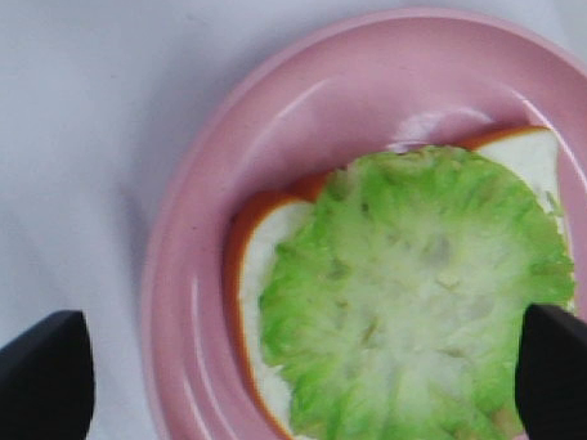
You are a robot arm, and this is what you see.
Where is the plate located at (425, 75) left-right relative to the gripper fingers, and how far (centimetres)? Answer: right by 4.8
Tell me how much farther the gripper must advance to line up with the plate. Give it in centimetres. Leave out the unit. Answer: 13.6
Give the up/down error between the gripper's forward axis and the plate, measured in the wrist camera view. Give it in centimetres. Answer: up by 2.6
